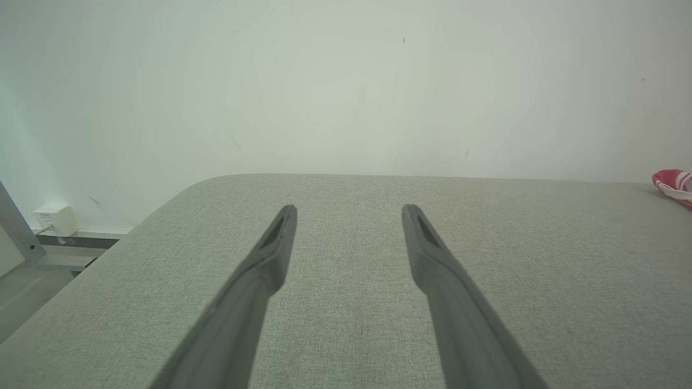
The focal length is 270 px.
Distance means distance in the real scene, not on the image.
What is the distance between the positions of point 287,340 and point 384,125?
527 millimetres

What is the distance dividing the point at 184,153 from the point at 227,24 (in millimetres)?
321

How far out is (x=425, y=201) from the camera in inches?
15.34

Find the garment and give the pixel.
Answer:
[672, 184]

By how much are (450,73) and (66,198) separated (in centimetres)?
108.6

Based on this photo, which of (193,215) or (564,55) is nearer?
(193,215)

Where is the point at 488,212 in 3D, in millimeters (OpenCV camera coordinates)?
(199, 8, 366)

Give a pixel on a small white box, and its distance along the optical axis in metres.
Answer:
(54, 219), 0.702 metres

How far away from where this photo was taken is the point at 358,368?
198 millimetres

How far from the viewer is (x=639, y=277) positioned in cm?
26.2

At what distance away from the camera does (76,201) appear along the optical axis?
2.387ft

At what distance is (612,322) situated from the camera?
0.223 m

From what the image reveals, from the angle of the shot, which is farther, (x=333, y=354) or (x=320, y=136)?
(x=320, y=136)

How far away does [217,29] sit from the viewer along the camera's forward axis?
1.773 feet

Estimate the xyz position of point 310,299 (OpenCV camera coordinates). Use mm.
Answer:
(-34, 87, 245)

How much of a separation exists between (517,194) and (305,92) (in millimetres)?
473

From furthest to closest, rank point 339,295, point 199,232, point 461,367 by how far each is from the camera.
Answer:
point 199,232, point 339,295, point 461,367

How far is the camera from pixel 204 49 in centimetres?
55.7

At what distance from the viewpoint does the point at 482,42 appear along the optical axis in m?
0.543
